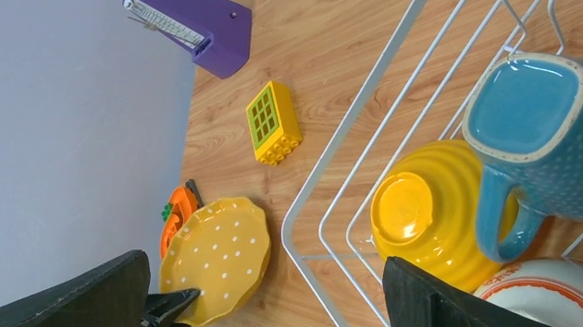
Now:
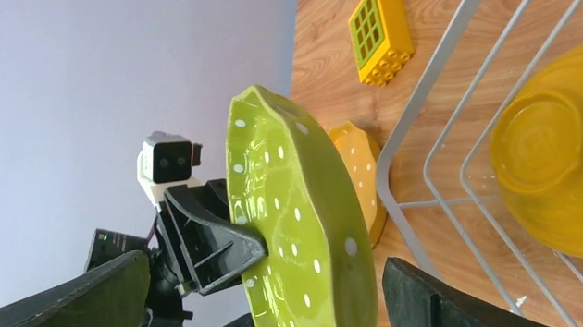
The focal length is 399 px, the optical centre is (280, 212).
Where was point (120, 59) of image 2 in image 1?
[3, 113]
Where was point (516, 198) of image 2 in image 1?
[392, 251]
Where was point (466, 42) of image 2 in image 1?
[344, 136]
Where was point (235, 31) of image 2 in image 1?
[131, 104]
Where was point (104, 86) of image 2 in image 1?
out of view
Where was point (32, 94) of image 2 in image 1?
out of view
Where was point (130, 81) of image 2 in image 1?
[10, 137]
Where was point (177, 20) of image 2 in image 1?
[72, 85]
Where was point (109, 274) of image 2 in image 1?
on the gripper
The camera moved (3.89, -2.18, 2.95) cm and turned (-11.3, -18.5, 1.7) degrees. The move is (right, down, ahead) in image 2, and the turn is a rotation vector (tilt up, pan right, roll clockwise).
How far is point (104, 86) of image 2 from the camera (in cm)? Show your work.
Match in image 1: out of view, so can't triangulate
Estimated depth ≈ 72.3 cm
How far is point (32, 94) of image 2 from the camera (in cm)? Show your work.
Match in image 1: out of view, so can't triangulate
Estimated depth ≈ 69.2 cm
